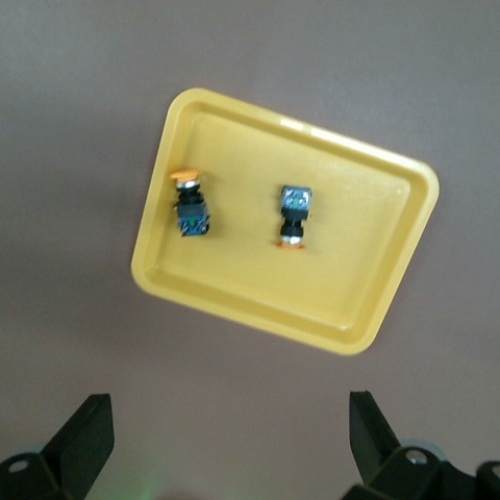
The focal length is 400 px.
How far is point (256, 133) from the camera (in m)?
0.49
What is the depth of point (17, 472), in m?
0.10
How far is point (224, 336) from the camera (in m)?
0.57
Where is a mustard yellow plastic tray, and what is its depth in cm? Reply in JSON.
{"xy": [323, 296], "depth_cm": 54.5}
